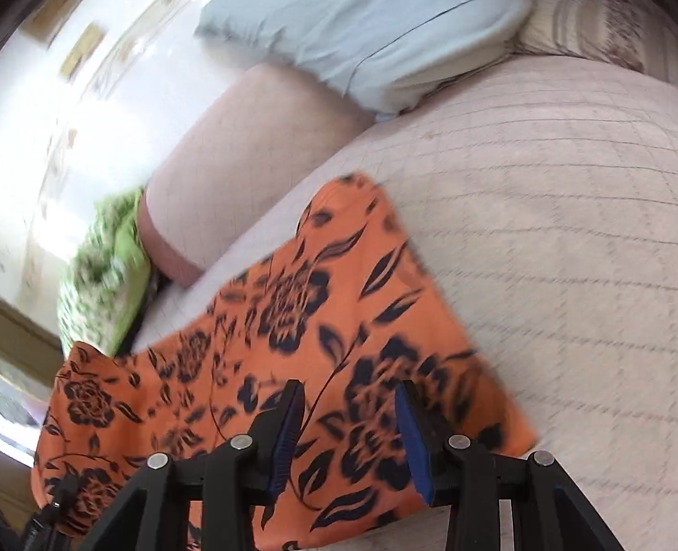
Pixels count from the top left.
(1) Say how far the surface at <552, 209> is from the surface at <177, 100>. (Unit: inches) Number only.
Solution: 31.4
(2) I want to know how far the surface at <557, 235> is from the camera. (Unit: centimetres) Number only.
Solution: 12.3
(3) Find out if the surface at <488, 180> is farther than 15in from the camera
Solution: no
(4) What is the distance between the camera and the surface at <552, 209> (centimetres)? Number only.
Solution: 13.2
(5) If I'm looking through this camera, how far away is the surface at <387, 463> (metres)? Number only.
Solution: 0.109
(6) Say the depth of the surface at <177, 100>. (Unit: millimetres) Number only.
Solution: 556
